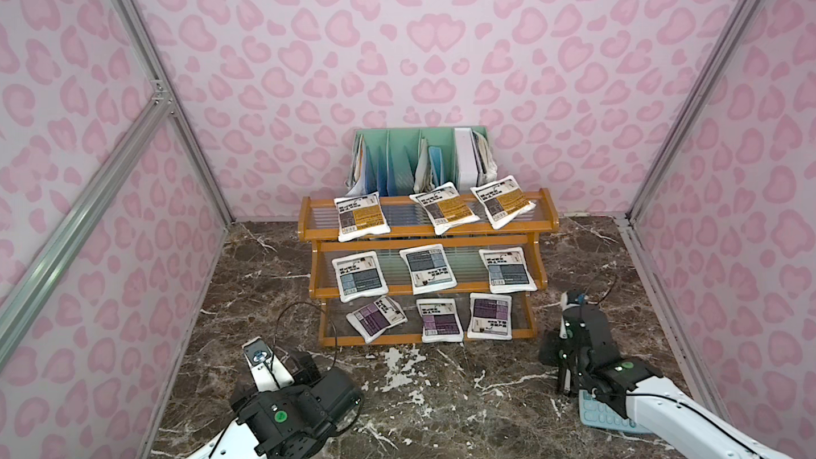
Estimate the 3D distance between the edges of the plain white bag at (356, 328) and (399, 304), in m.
0.114
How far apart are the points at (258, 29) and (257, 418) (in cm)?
76.4
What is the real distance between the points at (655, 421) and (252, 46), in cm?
99.3
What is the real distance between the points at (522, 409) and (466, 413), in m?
0.117
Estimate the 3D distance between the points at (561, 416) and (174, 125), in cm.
108.0
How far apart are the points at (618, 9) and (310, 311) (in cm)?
93.4
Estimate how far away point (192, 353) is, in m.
0.970
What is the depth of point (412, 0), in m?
0.852
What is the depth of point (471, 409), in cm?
88.3
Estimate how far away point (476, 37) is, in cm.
90.7
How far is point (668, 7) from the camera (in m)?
0.850
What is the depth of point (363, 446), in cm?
83.9
